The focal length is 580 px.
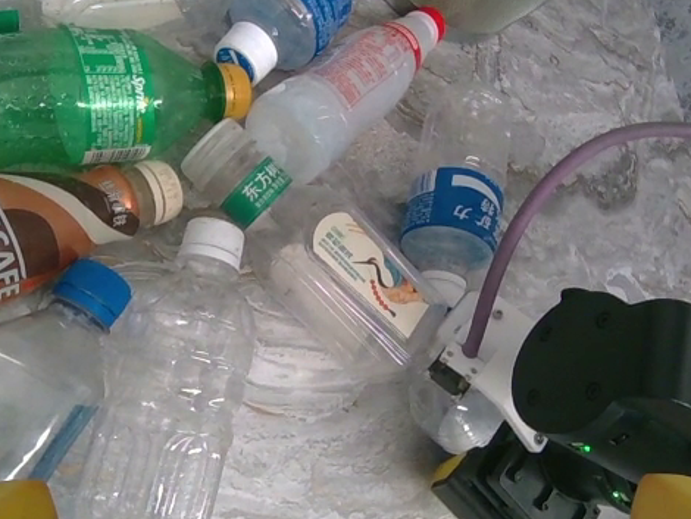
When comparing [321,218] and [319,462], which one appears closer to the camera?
[321,218]

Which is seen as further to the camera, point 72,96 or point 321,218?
point 321,218

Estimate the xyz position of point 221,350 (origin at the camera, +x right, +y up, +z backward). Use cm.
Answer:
(-6.1, -4.5, -28.0)

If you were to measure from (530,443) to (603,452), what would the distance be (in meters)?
0.091

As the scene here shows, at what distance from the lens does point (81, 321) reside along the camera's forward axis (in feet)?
0.823

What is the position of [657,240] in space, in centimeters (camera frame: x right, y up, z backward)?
(32.2, 1.9, -60.1)

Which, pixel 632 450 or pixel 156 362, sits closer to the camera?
pixel 632 450

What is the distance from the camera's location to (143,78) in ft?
0.870

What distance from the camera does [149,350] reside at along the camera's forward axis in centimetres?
26.7

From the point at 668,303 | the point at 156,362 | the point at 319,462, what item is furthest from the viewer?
the point at 319,462

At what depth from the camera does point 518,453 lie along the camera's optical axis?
29.0 cm

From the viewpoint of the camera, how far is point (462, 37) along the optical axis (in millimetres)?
487

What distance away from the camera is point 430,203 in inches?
14.54

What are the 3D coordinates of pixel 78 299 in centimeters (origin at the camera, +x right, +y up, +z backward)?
(-11.7, -1.7, -24.9)

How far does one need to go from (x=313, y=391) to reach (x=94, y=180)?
16.9 centimetres

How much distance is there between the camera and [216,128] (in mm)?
303

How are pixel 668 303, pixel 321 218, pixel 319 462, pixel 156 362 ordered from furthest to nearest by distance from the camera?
pixel 319 462, pixel 321 218, pixel 156 362, pixel 668 303

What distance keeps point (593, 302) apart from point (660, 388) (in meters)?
0.045

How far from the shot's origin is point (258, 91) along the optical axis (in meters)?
0.360

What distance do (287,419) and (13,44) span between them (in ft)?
0.747

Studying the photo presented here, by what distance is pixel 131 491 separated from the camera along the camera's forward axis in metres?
0.234

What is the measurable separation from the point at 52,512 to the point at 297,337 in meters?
0.257

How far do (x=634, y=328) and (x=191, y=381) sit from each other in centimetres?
18.5
